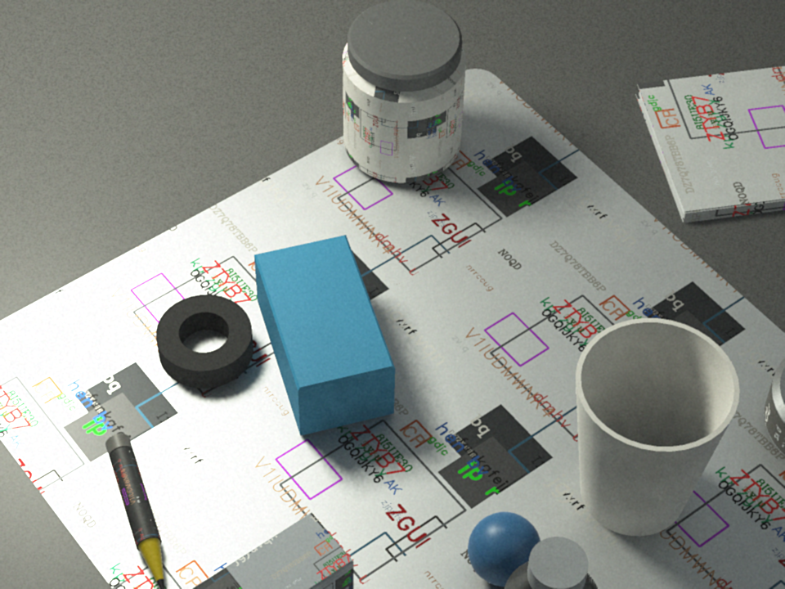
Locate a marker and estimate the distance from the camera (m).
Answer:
(136, 503), 1.042 m

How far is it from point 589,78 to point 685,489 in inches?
15.37

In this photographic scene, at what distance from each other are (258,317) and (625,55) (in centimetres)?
36.0

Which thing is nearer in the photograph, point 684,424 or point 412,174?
point 684,424

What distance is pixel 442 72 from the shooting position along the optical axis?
1.151 m

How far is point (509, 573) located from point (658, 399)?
0.467ft

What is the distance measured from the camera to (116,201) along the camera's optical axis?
3.970 feet

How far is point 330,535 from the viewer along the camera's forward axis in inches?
39.58

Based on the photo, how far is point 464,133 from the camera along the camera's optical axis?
4.115ft

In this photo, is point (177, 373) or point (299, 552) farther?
point (177, 373)

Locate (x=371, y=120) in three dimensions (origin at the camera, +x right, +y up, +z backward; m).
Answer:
(-0.014, 0.116, -1.177)

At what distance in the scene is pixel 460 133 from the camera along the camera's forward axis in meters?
1.227

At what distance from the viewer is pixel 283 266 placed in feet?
3.645

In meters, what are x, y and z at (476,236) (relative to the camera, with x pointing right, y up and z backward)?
(0.057, 0.040, -1.195)

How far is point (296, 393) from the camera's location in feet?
3.488

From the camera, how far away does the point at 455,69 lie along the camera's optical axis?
1.169 m

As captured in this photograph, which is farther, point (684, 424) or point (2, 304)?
point (2, 304)

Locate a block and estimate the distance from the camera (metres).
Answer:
[325, 334], 1.078 metres

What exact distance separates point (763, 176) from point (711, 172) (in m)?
0.035
